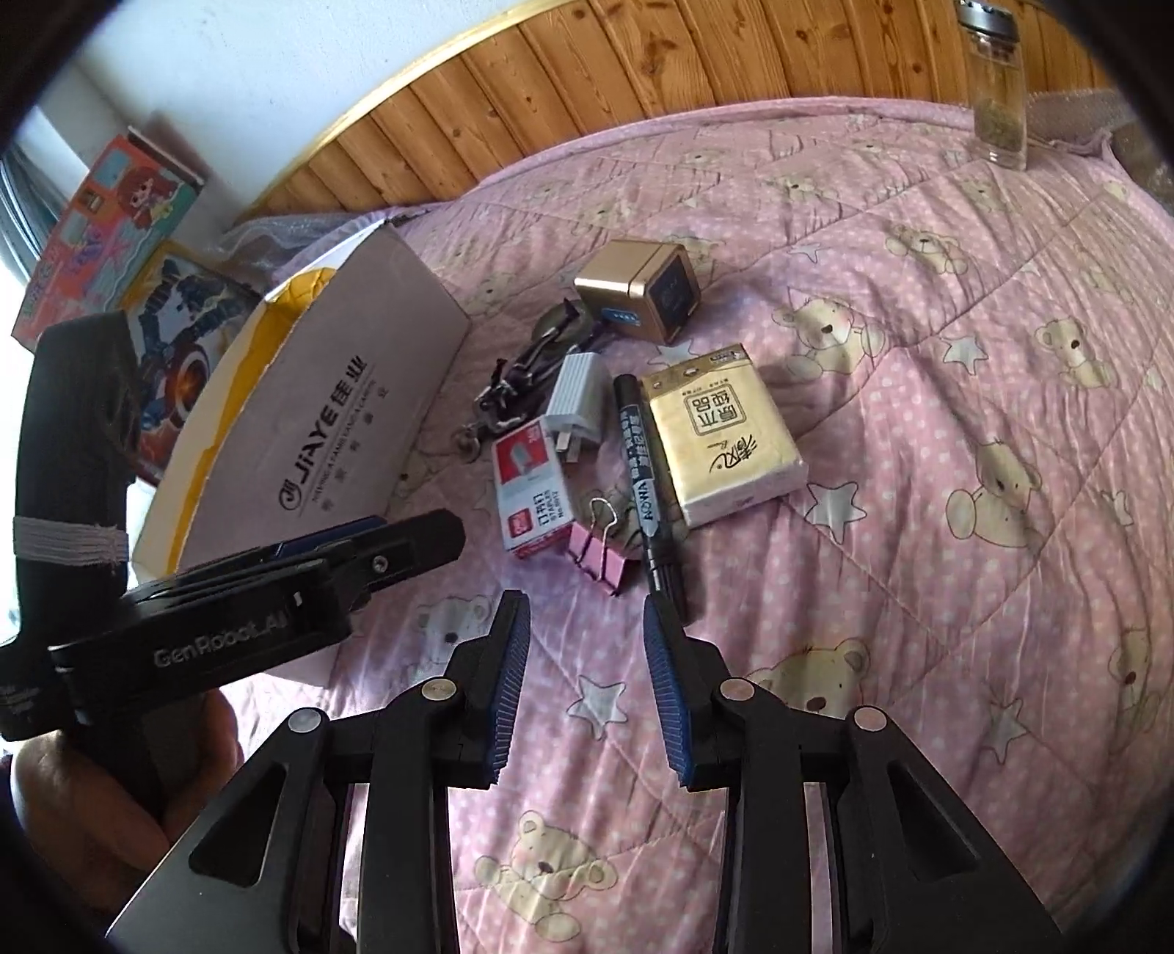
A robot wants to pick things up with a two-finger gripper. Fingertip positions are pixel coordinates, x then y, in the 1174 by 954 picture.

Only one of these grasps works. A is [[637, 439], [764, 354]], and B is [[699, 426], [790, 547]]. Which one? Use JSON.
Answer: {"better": "A", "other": "finger_hits_object"}

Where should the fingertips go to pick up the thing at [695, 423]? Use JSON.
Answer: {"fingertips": [[648, 465], [795, 408]]}

